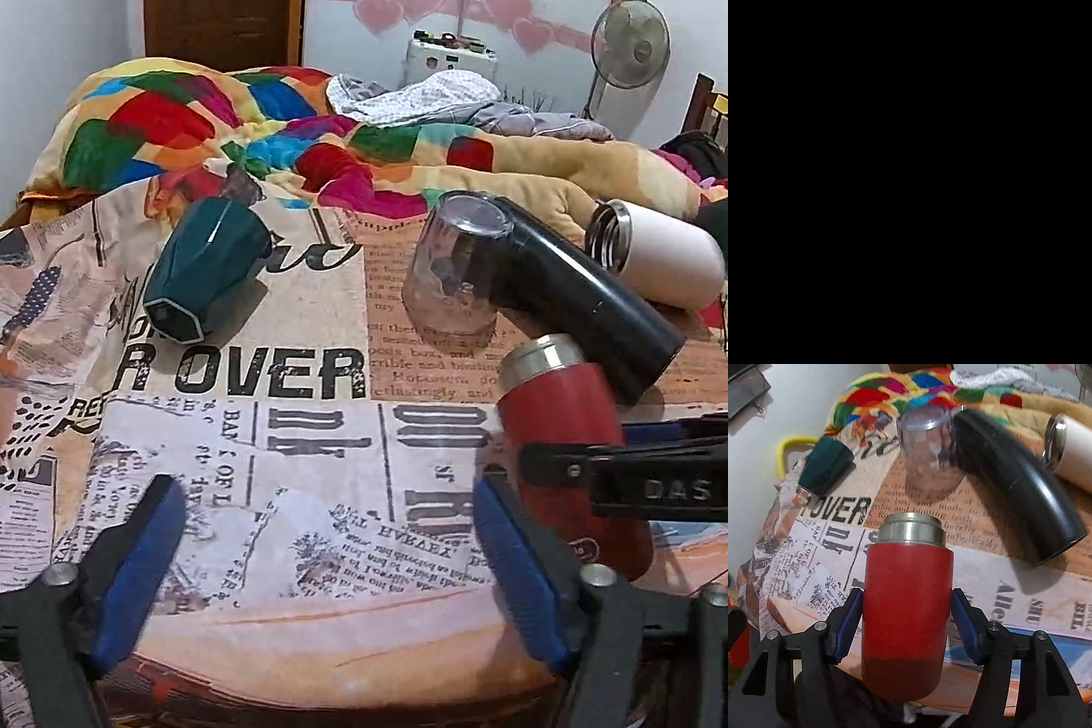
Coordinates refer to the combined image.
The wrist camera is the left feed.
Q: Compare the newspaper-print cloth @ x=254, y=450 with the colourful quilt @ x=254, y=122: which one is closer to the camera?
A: That's the newspaper-print cloth.
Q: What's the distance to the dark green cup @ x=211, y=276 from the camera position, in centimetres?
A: Its depth is about 27.8 cm.
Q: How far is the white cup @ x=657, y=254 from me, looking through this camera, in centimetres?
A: Depth: 31.2 cm.
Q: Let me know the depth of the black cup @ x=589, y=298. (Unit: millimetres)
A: 280 mm.
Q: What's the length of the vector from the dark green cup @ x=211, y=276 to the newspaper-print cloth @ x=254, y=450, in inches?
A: The distance is about 4.4 in.
